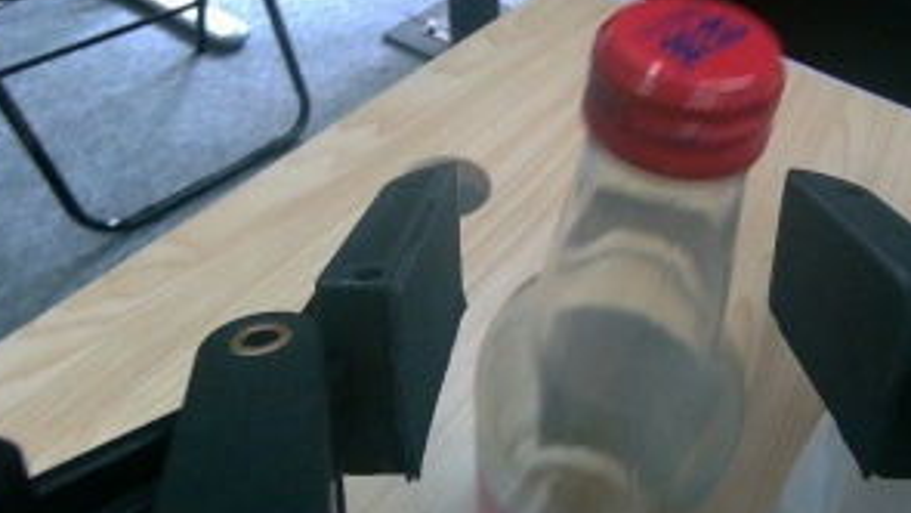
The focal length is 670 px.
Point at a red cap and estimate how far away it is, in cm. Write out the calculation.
Position in the image: (687, 75)
Opposite edges: (590, 67), (777, 104)
Size in the image = √((777 − 590)² + (104 − 67)²) = 191 px
Actual size ≈ 2.6 cm
Depth = focal length × actual size ÷ size in the image = 670 × 2.6 ÷ 191 = 9.1 cm
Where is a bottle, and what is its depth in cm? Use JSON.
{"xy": [609, 381], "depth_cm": 12.4}
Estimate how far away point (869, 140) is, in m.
0.429
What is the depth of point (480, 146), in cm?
39.4
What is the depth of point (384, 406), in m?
0.076
